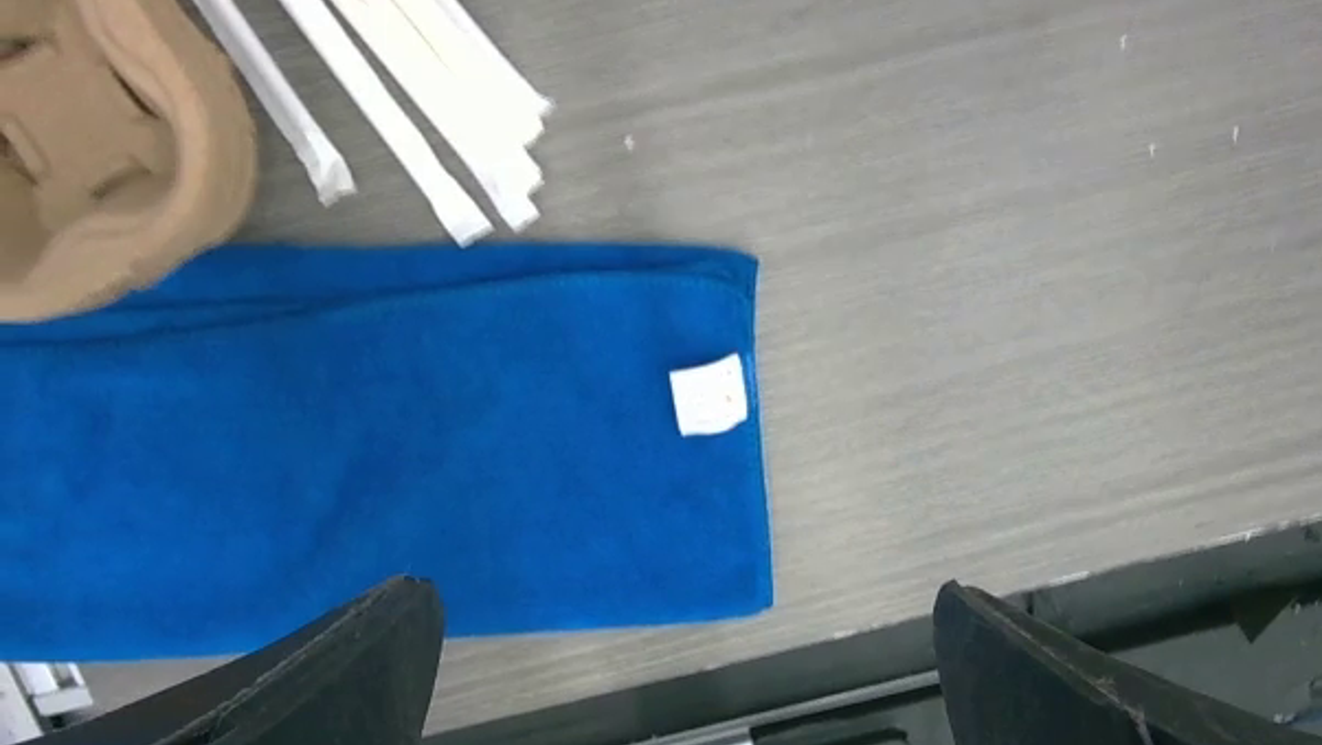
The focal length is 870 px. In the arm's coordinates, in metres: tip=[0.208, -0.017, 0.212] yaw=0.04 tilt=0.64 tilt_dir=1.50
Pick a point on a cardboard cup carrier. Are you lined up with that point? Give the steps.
Cardboard cup carrier: at (99, 143)
Going straight down, the gripper lands at: (652, 420)
Gap right in the image ≈ -0.176 m
Gap up in the image ≈ 0.095 m
Image right, in the arm's axes = (cos(yaw), sin(yaw)) = (cos(0.04), sin(0.04)) = (0.999, 0.040)
Image up, in the arm's axes = (-sin(yaw), cos(yaw)) = (-0.040, 0.999)
Move = gap right × image right + gap up × image up = -0.176 × (0.999, 0.040) + 0.095 × (-0.040, 0.999) = (-0.180, 0.088) m
New position = tip + move = (0.208, -0.017) + (-0.180, 0.088) = (0.028, 0.071) m
Length of the move = √((-0.180)² + 0.088²) = 0.200 m
Lined up (within 0.02 m)? 0.200 ≥ 0.02, so no
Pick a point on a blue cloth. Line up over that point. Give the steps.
Blue cloth: at (374, 451)
Going straight down, the gripper lands at: (652, 420)
Gap right in the image ≈ -0.105 m
Gap up in the image ≈ -0.011 m
Image right, in the arm's axes = (cos(yaw), sin(yaw)) = (cos(0.04), sin(0.04)) = (0.999, 0.040)
Image up, in the arm's axes = (-sin(yaw), cos(yaw)) = (-0.040, 0.999)
Move = gap right × image right + gap up × image up = -0.105 × (0.999, 0.040) + (-0.011) × (-0.040, 0.999) = (-0.104, -0.015) m
New position = tip + move = (0.208, -0.017) + (-0.104, -0.015) = (0.104, -0.032) m
Length of the move = √((-0.104)² + (-0.015)²) = 0.105 m
Lined up to begin with (within 0.02 m)? 0.105 ≥ 0.02, so no
